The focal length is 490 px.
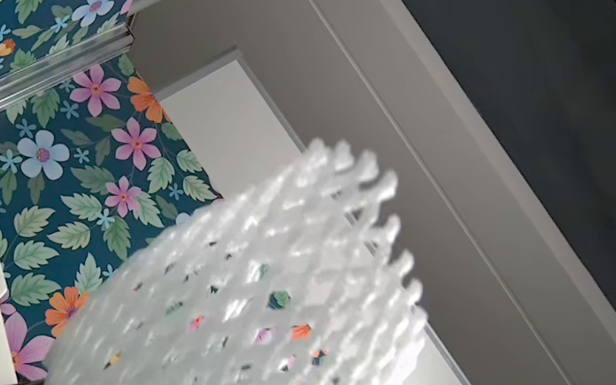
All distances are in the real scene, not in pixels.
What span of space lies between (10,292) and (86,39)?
43.9 centimetres

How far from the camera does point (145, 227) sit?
0.829 metres

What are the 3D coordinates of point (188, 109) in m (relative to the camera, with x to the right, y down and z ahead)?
(-0.244, -0.157, 1.000)

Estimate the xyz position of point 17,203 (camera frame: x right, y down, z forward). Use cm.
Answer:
(-46.4, 0.8, 71.3)

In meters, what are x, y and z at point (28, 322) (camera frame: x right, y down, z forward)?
(-0.427, 0.184, 0.665)

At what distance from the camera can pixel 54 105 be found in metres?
0.805

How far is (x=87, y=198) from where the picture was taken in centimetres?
78.5

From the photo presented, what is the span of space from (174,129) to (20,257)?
369 mm

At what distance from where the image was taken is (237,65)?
3.676 feet

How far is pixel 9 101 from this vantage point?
2.449ft

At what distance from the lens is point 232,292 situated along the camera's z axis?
4.44 inches

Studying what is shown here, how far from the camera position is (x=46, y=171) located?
0.758 m

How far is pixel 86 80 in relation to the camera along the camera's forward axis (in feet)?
2.806

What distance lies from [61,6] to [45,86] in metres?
0.150

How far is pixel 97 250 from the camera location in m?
0.765
